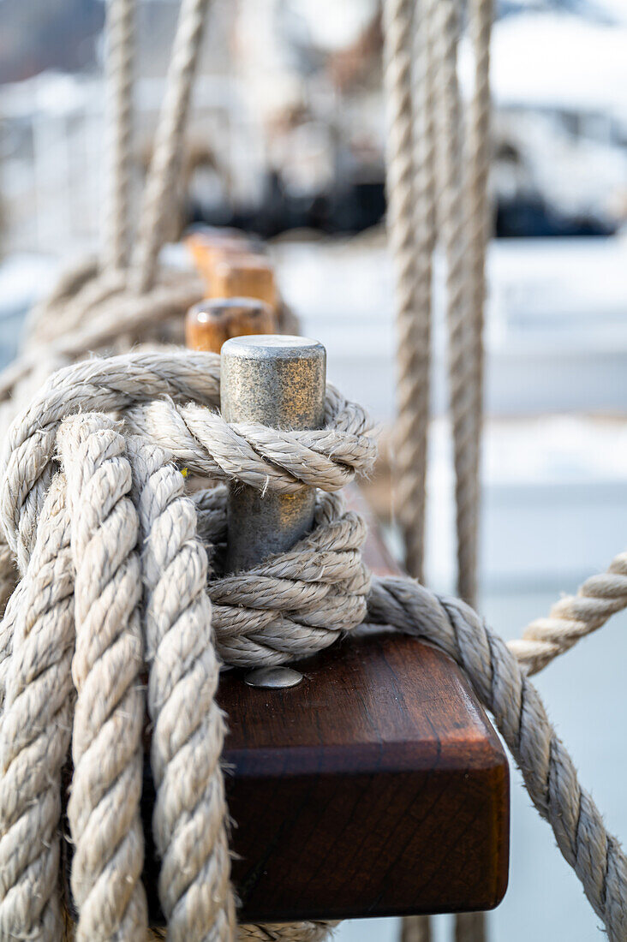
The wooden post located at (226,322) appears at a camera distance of 20 in.
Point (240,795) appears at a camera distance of 14 in.
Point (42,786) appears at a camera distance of 14 in.
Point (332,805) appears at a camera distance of 14 in.
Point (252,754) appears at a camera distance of 14 in.
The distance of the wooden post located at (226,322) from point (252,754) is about 8 in.
